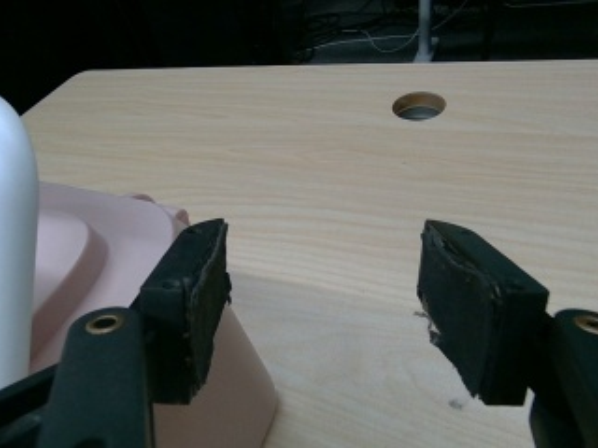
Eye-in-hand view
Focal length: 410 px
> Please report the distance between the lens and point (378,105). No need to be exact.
about 41 centimetres
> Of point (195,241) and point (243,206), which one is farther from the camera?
point (243,206)
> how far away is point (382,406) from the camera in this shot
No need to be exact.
about 22 centimetres
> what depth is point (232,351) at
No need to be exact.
about 17 centimetres
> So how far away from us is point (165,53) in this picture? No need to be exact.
about 131 centimetres
